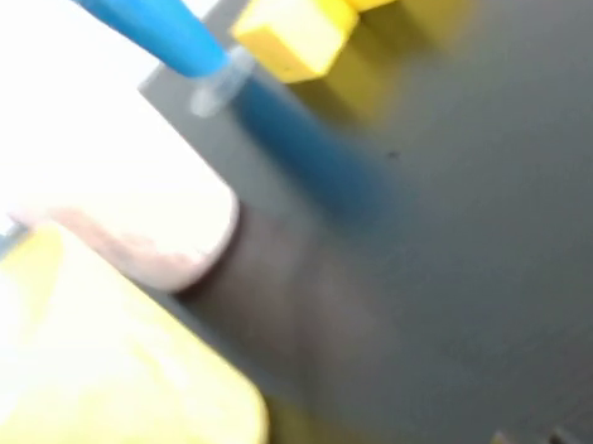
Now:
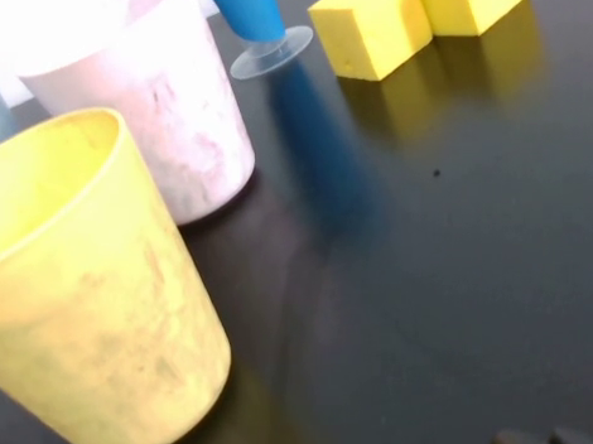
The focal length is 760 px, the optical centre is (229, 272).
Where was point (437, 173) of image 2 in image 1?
[397, 153]
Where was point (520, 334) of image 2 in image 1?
[510, 297]
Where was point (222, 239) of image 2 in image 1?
[230, 280]
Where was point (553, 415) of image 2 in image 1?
[559, 372]
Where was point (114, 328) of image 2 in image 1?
[132, 430]
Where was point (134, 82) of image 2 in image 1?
[90, 177]
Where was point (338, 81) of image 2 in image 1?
[288, 87]
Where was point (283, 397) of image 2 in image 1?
[318, 430]
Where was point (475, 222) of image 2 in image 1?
[441, 192]
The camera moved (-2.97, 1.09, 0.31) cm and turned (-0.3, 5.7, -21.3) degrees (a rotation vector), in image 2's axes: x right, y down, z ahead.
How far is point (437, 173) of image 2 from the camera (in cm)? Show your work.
In image 1: (397, 153)
Lens distortion: small
Corrected for the turn = (397, 153) rotated by (0.3, -5.7, 21.3) degrees = (353, 205)
Parallax in x = 353 - 437 = -84 px
Pixels from centre = 353 - 229 = 124 px
Depth = (focal length * move right - pixels from centre * move ahead) / parallax = (760 * (-2.97) - 124 * 0.31) / (-84) = (-2257.2 - 38.44) / (-84) = -2295.64 / (-84) = 27.3 cm
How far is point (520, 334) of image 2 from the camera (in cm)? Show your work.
In image 1: (510, 297)
Lens distortion: small
Corrected for the turn = (510, 297) rotated by (0.3, -5.7, 21.3) degrees = (402, 376)
Parallax in x = 402 - 520 = -118 px
Pixels from centre = 402 - 229 = 173 px
Depth = (focal length * move right - pixels from centre * move ahead) / parallax = (760 * (-2.97) - 173 * 0.31) / (-118) = (-2257.2 - 53.63) / (-118) = -2310.83 / (-118) = 19.6 cm
